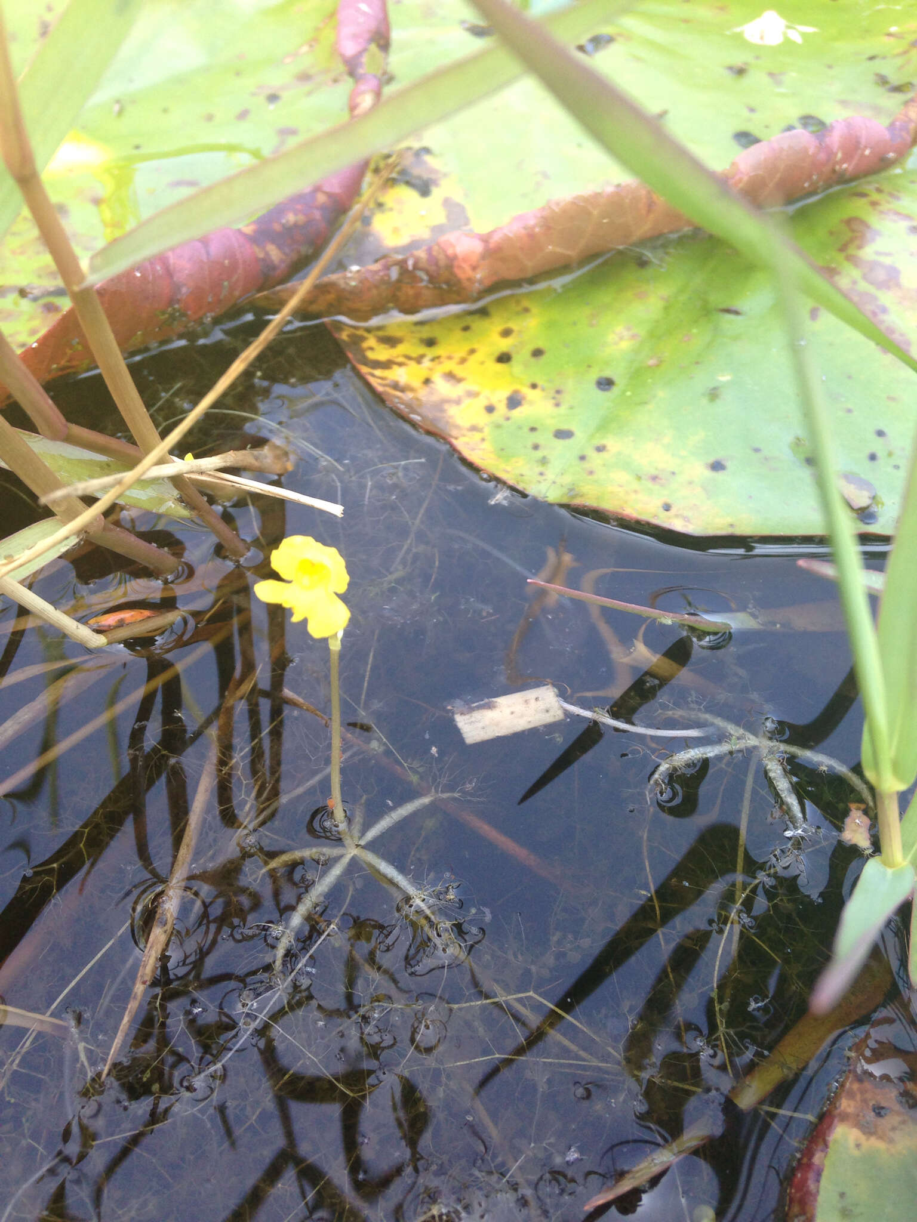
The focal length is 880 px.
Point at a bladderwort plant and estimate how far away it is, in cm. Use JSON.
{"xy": [330, 623], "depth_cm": 14.5}
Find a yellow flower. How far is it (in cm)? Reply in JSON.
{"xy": [308, 584], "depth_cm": 14.7}
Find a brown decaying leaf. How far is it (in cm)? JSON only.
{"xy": [765, 1074], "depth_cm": 16.6}
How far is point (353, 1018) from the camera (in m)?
0.172
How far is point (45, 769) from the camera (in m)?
0.197
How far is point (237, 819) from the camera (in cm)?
19.2
